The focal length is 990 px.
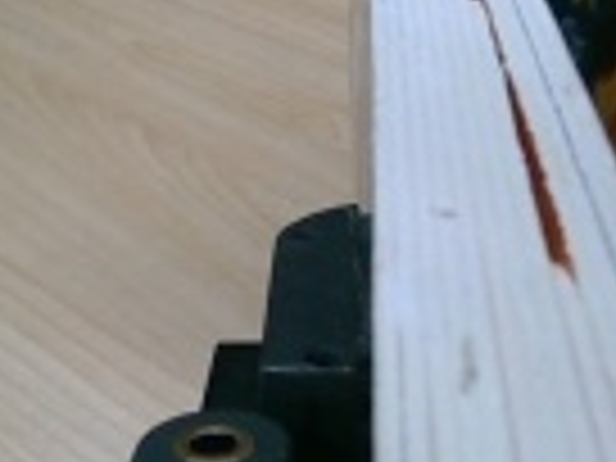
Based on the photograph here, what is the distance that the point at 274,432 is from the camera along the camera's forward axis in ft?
0.26

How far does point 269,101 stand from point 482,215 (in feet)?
1.41

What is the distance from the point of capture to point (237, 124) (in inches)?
19.48

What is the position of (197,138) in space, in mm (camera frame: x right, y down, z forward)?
(-54, -46, 490)

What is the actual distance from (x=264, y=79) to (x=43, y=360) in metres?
0.20

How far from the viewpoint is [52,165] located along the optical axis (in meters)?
0.49

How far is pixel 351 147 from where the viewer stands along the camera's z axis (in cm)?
47.1

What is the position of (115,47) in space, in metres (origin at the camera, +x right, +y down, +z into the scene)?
(-0.108, -0.104, 0.559)

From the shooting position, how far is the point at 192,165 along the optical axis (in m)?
0.47

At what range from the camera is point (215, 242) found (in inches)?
17.04

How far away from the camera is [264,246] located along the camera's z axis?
42.8 cm

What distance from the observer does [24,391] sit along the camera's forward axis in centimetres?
38.2

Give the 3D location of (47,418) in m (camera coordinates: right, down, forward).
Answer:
(-0.097, 0.070, 0.371)

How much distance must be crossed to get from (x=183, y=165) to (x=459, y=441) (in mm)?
419

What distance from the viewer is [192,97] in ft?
1.70

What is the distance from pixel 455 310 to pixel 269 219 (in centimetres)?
36.6
